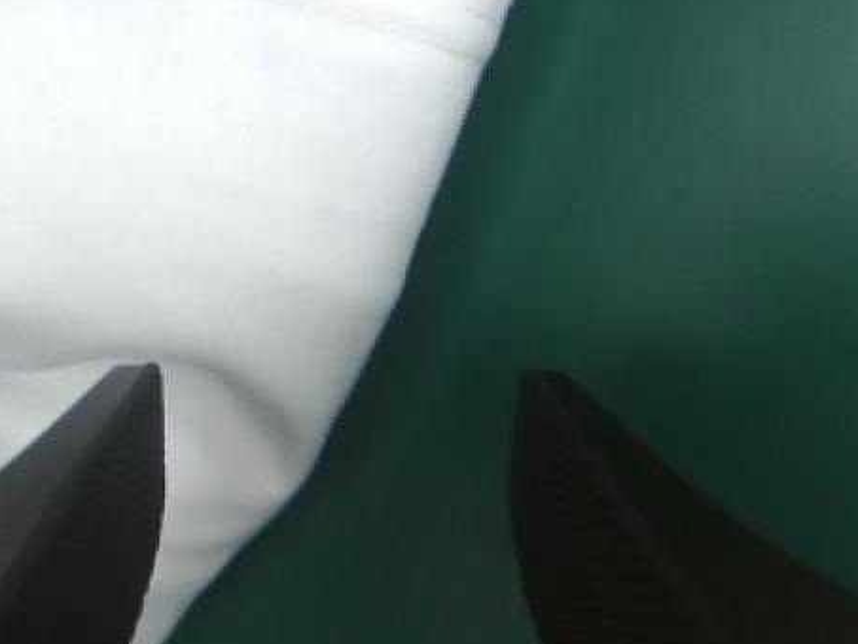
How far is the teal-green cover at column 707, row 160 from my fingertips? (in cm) 7.0
